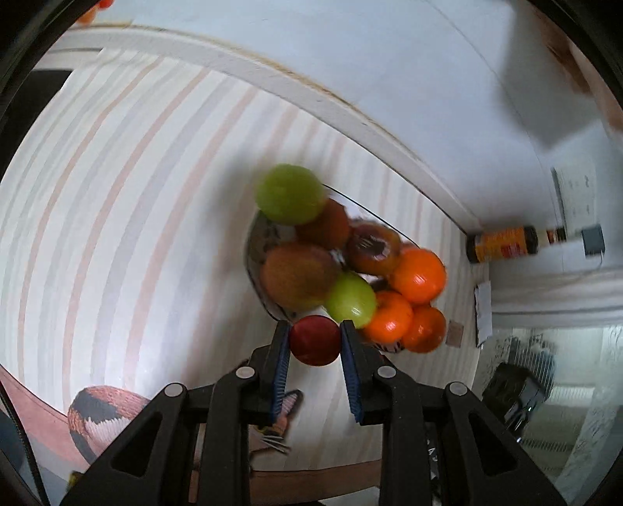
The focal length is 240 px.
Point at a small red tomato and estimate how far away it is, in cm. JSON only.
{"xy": [314, 339], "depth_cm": 10.9}
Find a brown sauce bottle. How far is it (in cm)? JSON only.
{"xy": [506, 243], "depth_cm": 36.8}
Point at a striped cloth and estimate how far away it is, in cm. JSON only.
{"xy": [128, 217], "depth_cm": 17.6}
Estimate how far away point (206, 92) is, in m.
0.219
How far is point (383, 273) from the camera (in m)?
0.247
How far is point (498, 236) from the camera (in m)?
0.387
